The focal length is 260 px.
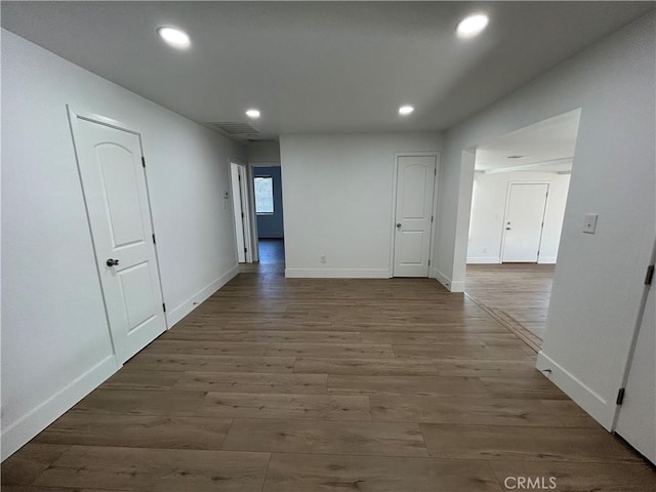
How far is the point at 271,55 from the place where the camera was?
1.80m

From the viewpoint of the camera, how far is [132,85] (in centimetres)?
231

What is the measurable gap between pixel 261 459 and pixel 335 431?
46 centimetres

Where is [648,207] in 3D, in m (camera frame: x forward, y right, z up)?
(1.42, 1.73, 0.21)

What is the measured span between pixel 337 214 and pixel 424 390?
3.11m

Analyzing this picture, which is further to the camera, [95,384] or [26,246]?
[95,384]

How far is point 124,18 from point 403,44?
1.61m

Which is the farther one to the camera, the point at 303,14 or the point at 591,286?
the point at 591,286

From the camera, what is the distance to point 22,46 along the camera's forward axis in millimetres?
1569

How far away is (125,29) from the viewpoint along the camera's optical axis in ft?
4.95

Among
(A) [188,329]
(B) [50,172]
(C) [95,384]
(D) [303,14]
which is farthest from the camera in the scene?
(A) [188,329]

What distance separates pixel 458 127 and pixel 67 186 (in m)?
4.31

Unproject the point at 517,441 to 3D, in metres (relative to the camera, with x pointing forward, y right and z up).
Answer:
(1.57, 1.13, -1.17)

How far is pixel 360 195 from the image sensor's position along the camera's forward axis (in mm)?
4496

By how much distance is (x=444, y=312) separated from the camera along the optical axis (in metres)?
3.33

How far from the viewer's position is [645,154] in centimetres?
143

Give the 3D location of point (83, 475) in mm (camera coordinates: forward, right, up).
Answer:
(1409, -1313, -1230)

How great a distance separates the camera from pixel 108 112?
2.19m

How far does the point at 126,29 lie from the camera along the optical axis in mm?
1508

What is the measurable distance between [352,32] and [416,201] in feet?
10.8

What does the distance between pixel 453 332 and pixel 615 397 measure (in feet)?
4.28

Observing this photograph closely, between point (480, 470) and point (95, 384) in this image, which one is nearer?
point (480, 470)

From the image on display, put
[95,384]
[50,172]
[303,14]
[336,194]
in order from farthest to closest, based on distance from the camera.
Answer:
[336,194], [95,384], [50,172], [303,14]
